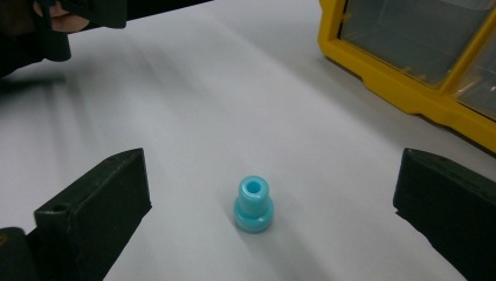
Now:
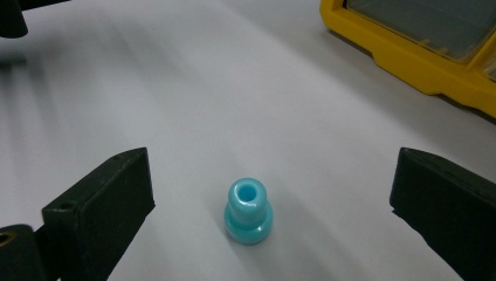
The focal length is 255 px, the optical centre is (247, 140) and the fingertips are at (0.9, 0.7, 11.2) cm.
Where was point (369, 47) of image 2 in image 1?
[359, 72]
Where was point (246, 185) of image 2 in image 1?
[252, 181]
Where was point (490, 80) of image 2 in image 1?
[458, 103]
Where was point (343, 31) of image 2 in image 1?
[338, 58]
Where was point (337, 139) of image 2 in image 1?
[331, 150]
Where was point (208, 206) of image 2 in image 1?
[220, 202]
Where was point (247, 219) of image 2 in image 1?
[253, 209]
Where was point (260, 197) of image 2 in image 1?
[263, 190]
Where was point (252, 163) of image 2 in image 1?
[256, 167]
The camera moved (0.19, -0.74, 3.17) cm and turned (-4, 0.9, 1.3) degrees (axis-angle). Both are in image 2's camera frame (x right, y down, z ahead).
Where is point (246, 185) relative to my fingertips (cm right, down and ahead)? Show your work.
Match in image 1: (252, 181)
Lens distortion: small
Corrected for the turn = (252, 181) rotated by (4, -0.9, -1.3) degrees = (249, 163)
Parallax in y = 163 − 185 = -22 px
Pixels from centre = 163 − 140 = 23 px
Depth = (focal length × move down − pixels from centre × move ahead) / parallax = (255 × (-0.74) − 23 × 3.17) / (-22) = (-188.7 − 72.91) / (-22) = -261.61 / (-22) = 11.9 cm
Right of the camera = (x − centre x) × depth / focal length = (246 − 247) × 11.9 / 255 = 0.0 cm
Down from the camera = (y − centre y) × depth / focal length = (185 − 140) × 11.9 / 255 = 2.1 cm
Offset = (right, down, depth) − fingertips = (0.0, 2.1, 11.9) − (0.9, 0.7, 11.2) = (-0.9, 1.4, 0.7) cm
Between the fingers? maybe
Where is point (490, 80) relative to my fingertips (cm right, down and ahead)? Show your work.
Match in image 1: (458, 103)
Lens distortion: small
Corrected for the turn = (458, 103) rotated by (4, -0.9, -1.3) degrees = (453, 80)
Parallax in x = 453 − 490 = -37 px
Pixels from centre = 453 − 247 = 206 px
Depth = (focal length × move right − pixels from centre × move ahead) / parallax = (255 × 0.19 − 206 × 3.17) / (-37) = (48.45 − 653.02) / (-37) = -604.57 / (-37) = 16.3 cm
Right of the camera ≈ 15.7 cm
Down from the camera ≈ -3.9 cm
Offset = (right, down, depth) − fingertips = (15.7, -3.9, 16.3) − (0.9, 0.7, 11.2) = (14.8, -4.6, 5.1) cm
Between the fingers? no
